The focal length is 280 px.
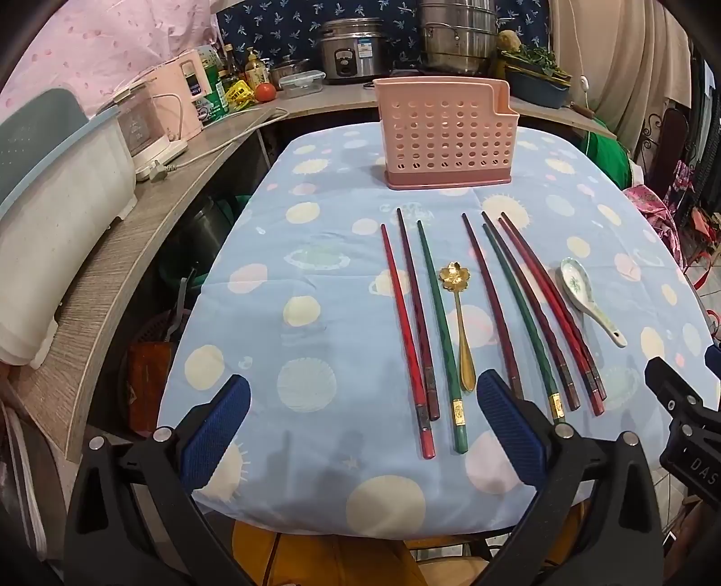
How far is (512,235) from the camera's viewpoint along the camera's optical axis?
0.27 metres

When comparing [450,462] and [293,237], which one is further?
[293,237]

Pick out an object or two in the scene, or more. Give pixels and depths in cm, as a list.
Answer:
- cluttered counter (149,226): 27.6 cm

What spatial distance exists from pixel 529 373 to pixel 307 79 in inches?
36.40

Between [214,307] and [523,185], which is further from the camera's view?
[523,185]

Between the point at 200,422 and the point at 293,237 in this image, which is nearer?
the point at 200,422

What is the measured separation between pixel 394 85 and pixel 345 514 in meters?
0.39

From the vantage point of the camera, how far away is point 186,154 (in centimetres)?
44.5

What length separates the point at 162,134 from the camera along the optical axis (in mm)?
434

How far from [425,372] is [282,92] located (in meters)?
1.11

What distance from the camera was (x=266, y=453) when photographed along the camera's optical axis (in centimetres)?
17.2

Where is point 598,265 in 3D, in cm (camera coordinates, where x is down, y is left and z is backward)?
(-3.2, -27.3, -23.2)

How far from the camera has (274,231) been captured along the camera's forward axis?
329mm

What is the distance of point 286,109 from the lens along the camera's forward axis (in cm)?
62.3

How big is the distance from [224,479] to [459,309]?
241 mm

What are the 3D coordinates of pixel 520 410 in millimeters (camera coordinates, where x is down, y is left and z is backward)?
(39, -52, -74)

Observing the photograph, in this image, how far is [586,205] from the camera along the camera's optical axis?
29.6 cm

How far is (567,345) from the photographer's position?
0.624ft
